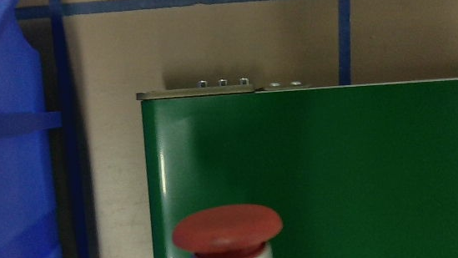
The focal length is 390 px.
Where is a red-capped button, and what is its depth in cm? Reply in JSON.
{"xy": [229, 231], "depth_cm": 14.5}
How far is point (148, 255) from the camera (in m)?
0.357
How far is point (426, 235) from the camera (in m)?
0.282
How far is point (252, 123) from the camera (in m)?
0.269
